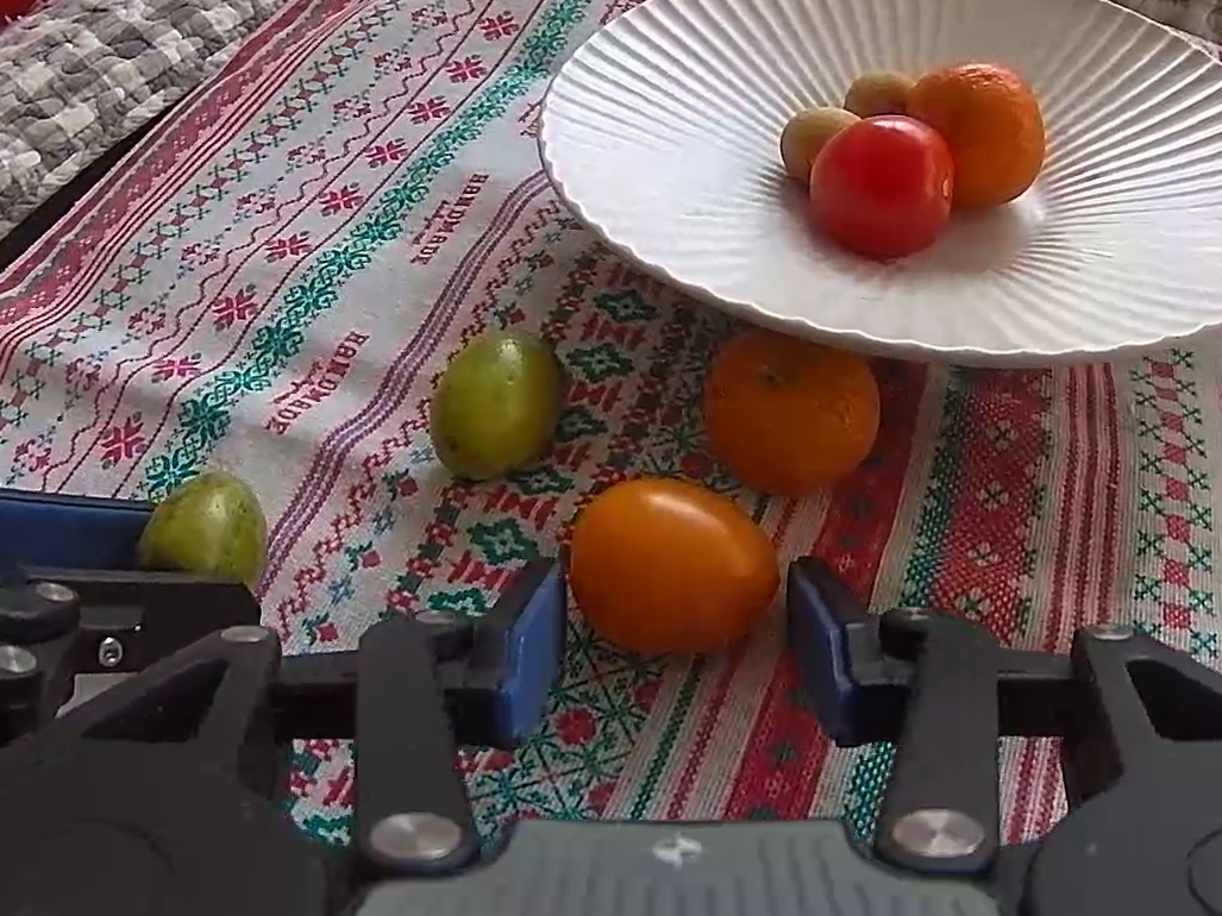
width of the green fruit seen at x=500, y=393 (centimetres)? 2.8 centimetres
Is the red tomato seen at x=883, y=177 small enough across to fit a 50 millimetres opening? Yep
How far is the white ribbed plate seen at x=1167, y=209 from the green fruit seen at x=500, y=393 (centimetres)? 17.8 centimetres
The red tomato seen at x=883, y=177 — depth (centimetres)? 21.0 centimetres
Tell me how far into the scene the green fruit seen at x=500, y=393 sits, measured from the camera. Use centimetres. 18.2 centimetres
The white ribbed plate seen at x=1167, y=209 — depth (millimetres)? 209 millimetres
